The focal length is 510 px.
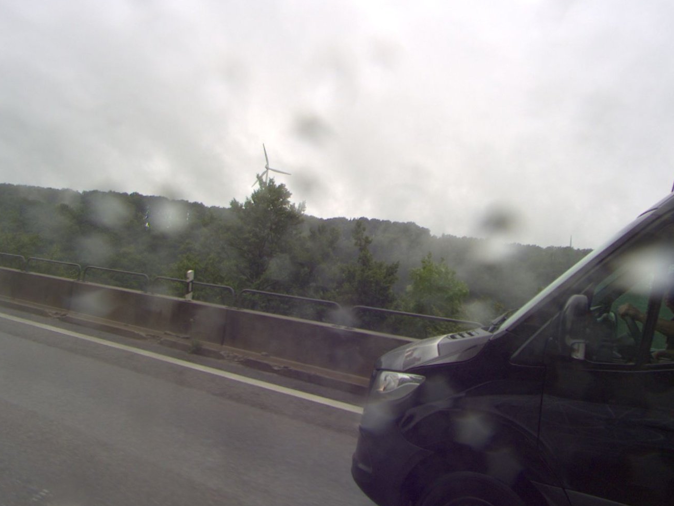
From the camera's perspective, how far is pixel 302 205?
69.4ft

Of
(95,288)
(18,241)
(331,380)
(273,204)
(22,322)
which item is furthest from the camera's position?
(18,241)

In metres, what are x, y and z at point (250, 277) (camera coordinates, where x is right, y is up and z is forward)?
(-3.61, -0.97, 21.33)

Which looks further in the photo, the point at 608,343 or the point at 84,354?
the point at 84,354

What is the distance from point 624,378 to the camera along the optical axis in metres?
2.30

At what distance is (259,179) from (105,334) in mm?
13972

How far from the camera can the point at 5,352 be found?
722 cm

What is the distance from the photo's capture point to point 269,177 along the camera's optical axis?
22332 mm

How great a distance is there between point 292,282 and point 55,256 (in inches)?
605

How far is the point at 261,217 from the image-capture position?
2016cm

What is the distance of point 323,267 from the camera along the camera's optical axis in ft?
62.9

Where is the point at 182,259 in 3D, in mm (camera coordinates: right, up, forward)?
(-6591, -267, 21786)

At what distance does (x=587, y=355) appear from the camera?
8.11 ft

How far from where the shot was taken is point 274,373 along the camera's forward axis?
323 inches

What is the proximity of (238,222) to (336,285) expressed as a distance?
179 inches

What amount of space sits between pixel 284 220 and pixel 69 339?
486 inches

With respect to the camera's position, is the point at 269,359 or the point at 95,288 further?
the point at 95,288

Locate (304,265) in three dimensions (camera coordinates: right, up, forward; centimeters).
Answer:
(-121, -43, 1874)

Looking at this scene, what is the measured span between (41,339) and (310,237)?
48.0ft

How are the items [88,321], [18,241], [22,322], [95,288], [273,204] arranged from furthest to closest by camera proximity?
1. [18,241]
2. [273,204]
3. [95,288]
4. [88,321]
5. [22,322]

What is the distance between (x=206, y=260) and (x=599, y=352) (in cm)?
1682

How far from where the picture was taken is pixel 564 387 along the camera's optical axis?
2456mm

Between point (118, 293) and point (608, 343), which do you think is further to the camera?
point (118, 293)
